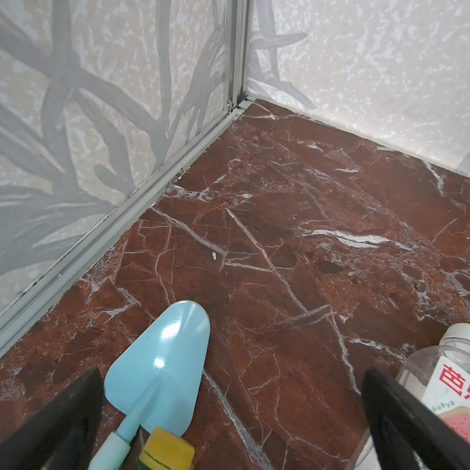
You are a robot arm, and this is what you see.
[request] If a gradient fades the image to black at its top edge, which of the light blue trowel at pixel (163, 357) or the yellow-capped green bottle at pixel (168, 451) would be dimmed more?
[reply] The light blue trowel.
[request] From the camera's view, a person staring at the yellow-capped green bottle at pixel (168, 451) hears 'look at the guava bottle at pixel (461, 391)'. Which way do they turn, left or right?
[reply] Right.
[request] Would a rightward swipe starting at the yellow-capped green bottle at pixel (168, 451), as seen by the camera, head toward the guava bottle at pixel (461, 391)?
[reply] Yes.
[request] Turn this picture through a full turn: is the light blue trowel at pixel (163, 357) then on the right or left of it?
[reply] Left.
